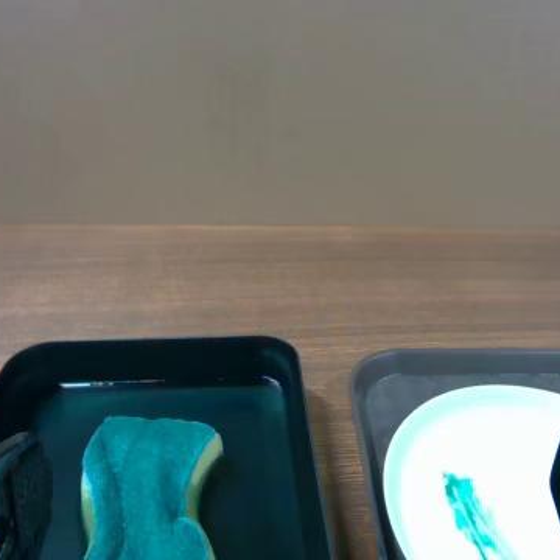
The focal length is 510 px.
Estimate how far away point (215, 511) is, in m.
0.272
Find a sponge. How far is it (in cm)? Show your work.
Position in the image: (150, 486)
Endpoints: (81, 487), (201, 487)
Apparent size = 201 - 81 = 120 px
Actual size ~ 5.9 cm
Depth = focal length * actual size / apparent size = 510 * 5.9 / 120 = 25.1 cm
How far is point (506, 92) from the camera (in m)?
0.553
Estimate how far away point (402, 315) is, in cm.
45.5
